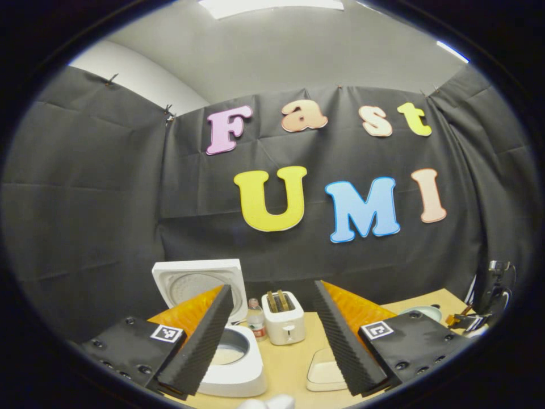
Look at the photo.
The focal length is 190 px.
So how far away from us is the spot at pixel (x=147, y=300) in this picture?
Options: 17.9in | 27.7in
27.7in
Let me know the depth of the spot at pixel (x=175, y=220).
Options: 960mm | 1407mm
960mm
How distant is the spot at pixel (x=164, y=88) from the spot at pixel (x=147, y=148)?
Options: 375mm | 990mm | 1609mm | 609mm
1609mm
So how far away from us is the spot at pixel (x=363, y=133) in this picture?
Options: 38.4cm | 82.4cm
82.4cm
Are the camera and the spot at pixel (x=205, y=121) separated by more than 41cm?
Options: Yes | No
Yes
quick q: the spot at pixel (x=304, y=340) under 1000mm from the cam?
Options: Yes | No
Yes
